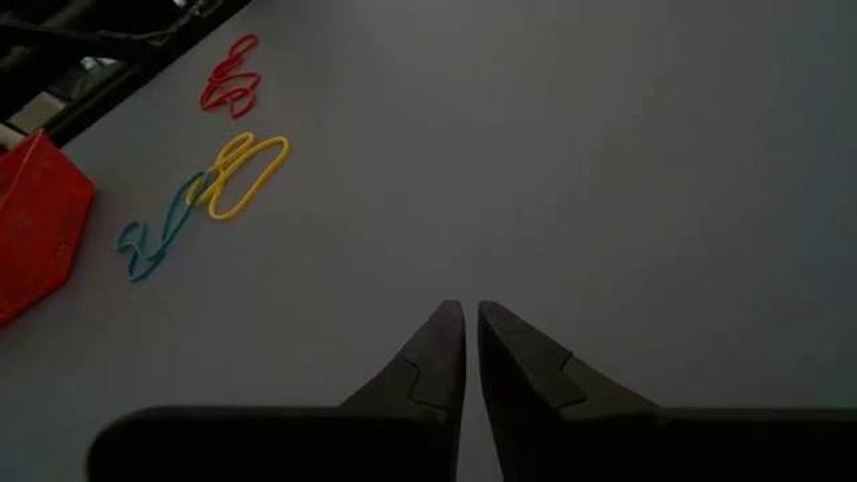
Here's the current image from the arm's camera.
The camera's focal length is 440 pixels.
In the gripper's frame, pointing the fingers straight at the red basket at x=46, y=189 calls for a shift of 309 mm left and 22 mm down.
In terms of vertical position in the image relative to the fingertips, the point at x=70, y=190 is further up.
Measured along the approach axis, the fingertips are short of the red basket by 230 mm.
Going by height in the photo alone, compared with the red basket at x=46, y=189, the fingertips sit lower.
